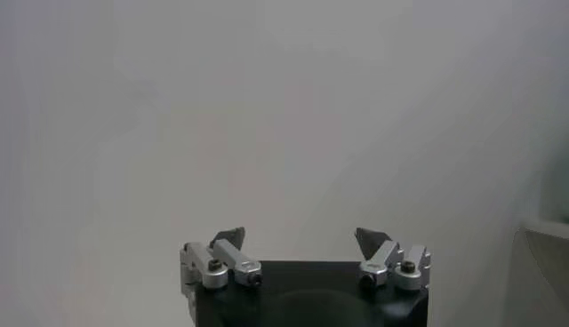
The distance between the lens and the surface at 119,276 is 52.0 cm.
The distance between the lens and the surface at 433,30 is 48.7 cm.
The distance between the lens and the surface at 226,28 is 49.6 cm.
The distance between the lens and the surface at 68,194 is 53.4 cm.
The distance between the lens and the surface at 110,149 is 53.0 cm.
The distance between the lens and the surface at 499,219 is 48.6 cm.
